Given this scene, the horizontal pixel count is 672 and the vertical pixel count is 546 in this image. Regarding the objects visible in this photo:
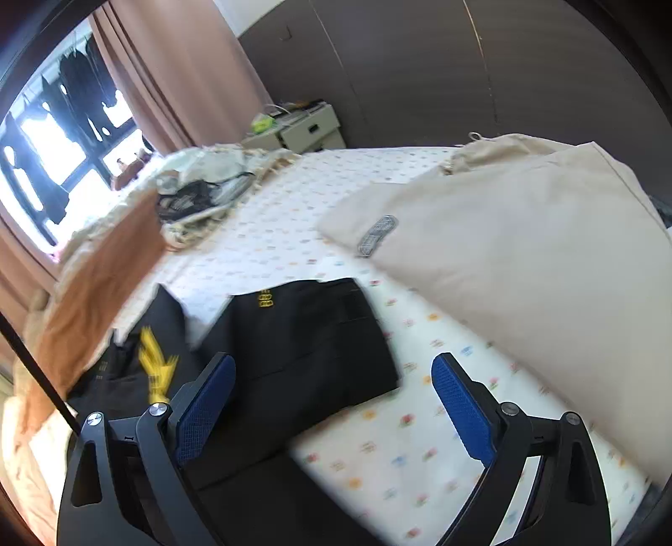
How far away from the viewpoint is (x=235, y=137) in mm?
1325

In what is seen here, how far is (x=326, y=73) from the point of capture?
1.16 m

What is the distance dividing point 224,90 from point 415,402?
1749mm

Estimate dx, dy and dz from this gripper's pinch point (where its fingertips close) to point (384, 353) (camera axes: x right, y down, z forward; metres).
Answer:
(0.035, 0.009, 0.045)

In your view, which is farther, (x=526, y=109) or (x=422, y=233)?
(x=526, y=109)

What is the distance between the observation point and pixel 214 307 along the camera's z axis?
30.6 cm

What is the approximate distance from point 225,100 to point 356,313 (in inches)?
64.44

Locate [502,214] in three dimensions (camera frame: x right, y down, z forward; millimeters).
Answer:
(148, -61, 190)

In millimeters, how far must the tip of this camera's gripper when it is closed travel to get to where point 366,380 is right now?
50

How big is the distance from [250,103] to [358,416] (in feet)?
5.82

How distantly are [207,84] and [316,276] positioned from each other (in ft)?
5.21

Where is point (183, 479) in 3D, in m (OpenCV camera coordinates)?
(-0.035, 0.046, 0.043)

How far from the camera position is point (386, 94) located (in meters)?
1.11

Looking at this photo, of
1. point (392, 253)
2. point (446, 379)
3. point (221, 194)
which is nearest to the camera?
point (446, 379)

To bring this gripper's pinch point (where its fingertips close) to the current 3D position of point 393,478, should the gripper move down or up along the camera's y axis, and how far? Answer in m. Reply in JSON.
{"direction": "down", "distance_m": 0.079}

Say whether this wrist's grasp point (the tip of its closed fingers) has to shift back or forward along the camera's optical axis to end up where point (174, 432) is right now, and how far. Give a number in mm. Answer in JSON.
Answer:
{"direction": "back", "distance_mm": 70}

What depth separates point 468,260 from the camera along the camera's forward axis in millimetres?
180

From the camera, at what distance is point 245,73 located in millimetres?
1229

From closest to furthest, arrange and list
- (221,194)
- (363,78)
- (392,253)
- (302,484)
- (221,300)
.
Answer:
(302,484) → (392,253) → (221,300) → (221,194) → (363,78)

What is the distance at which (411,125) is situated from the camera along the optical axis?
117.1 cm

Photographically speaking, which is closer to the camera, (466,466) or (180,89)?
(466,466)

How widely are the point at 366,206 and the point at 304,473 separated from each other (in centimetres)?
25.3

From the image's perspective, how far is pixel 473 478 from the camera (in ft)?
0.35

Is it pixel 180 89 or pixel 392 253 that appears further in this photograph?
pixel 180 89

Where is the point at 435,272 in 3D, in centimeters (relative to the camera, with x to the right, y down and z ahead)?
(7.7, -1.0, 18.5)

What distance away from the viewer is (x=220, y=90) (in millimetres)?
1160

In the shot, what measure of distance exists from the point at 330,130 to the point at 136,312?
1.36 meters
